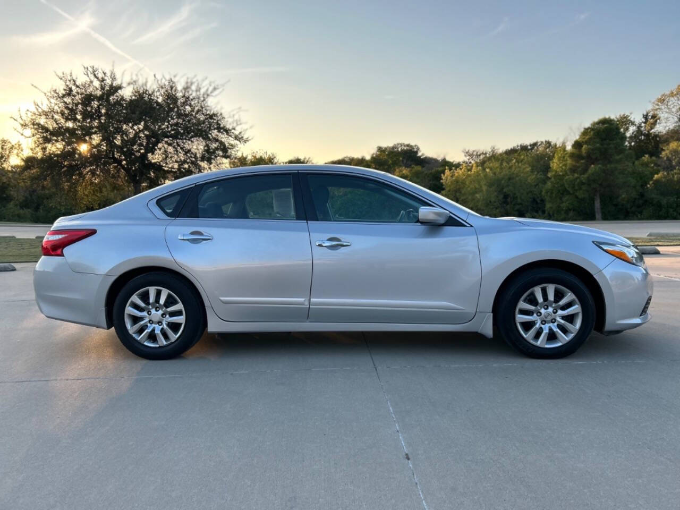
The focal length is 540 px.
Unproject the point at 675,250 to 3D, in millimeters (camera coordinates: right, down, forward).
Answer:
(8902, -120, 14445)

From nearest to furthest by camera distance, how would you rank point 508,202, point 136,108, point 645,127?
point 136,108 < point 508,202 < point 645,127

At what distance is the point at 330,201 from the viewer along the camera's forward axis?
4.81 m

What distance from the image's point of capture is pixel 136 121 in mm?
20547

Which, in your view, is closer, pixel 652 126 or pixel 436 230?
pixel 436 230

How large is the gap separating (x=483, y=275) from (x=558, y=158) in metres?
42.4

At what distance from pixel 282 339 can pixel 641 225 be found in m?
30.6

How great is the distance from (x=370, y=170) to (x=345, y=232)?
0.66 m

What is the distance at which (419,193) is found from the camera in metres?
4.78

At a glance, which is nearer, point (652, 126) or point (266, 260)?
point (266, 260)

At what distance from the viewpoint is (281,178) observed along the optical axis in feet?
16.1

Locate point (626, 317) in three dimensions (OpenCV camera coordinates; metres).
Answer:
(2.43, 0.54, 4.63)

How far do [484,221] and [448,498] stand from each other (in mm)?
2690

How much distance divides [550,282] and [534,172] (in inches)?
1753

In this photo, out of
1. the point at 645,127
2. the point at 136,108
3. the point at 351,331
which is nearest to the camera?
the point at 351,331

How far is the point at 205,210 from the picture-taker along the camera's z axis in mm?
4805

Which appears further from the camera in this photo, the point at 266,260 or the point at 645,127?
the point at 645,127

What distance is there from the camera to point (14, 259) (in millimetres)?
13039

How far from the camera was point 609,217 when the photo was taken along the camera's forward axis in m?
41.8

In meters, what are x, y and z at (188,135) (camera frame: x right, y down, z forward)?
(-5.87, -4.64, 21.08)

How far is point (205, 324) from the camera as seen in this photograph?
477 centimetres

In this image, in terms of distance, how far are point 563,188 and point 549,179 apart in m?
3.10

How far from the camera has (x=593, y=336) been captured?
5.46 metres
